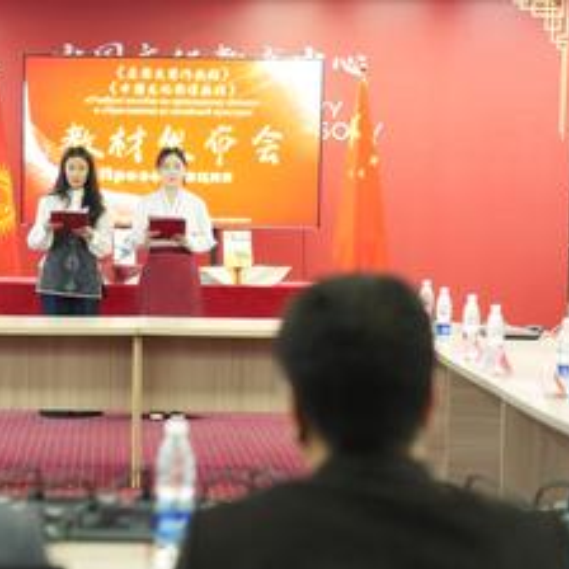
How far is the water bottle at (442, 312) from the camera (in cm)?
820.0
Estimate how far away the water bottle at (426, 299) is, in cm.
890.0
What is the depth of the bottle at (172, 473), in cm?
327.0
